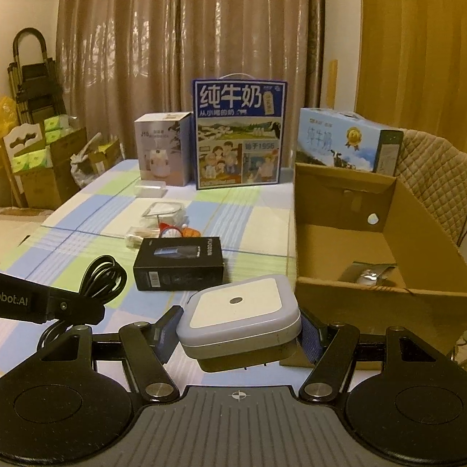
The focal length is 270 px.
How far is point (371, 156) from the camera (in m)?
0.54
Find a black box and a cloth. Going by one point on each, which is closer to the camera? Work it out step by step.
Black box: at (165, 263), depth ~ 36.3 cm
Cloth: at (441, 175), depth ~ 66.7 cm
Comparison: 36.3 < 66.7
Closer to the camera: black box
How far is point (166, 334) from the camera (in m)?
0.11
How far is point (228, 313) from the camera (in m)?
0.12
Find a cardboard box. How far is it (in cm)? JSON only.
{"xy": [330, 137], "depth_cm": 62.6}
